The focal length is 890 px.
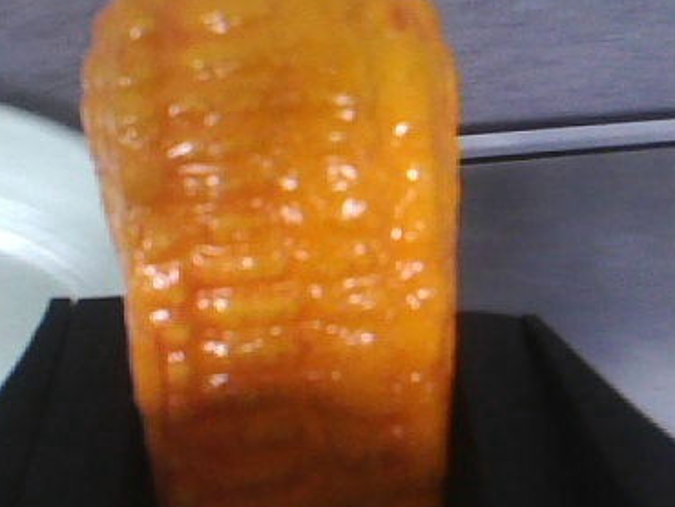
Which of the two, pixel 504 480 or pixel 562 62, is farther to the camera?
pixel 562 62

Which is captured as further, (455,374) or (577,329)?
(577,329)

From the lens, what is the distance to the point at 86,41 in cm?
22.6

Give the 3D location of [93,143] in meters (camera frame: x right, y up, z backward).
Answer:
(-0.026, 0.012, -0.094)

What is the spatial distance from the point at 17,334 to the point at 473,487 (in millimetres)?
150

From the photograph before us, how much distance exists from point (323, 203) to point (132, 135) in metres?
0.020

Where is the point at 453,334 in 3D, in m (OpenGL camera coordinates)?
(0.013, -0.009, -0.102)

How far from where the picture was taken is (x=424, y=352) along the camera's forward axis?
96mm

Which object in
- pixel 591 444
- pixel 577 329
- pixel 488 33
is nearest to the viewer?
pixel 591 444

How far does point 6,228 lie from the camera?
0.684 ft

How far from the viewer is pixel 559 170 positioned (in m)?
0.214

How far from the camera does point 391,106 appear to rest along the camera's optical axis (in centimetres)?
9.2

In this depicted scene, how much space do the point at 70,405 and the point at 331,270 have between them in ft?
0.099

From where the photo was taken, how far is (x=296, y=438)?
9.4 cm

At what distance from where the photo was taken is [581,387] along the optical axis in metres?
0.096

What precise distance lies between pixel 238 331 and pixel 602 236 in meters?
0.145

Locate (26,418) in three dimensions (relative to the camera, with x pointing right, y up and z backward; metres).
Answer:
(-0.031, -0.016, -0.089)

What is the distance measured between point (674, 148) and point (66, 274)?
0.151 metres

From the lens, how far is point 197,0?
3.53 inches

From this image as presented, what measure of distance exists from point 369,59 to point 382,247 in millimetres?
19

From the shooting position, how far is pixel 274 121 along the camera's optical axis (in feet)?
0.288

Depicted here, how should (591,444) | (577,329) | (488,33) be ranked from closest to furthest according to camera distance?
(591,444) → (577,329) → (488,33)

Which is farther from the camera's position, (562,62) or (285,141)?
(562,62)
